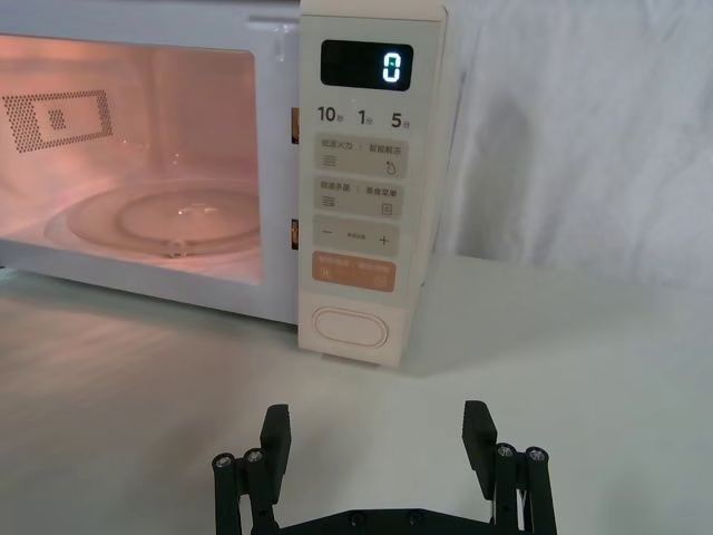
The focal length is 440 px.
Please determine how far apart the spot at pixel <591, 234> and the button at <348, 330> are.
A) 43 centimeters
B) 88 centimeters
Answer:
A
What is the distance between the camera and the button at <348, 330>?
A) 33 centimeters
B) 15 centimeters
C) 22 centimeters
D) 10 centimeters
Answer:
A
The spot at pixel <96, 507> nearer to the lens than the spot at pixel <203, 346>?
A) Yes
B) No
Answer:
A
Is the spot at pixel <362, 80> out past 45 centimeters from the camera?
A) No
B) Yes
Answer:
A
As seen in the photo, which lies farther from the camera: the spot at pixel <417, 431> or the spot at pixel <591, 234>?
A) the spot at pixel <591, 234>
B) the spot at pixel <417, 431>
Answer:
A
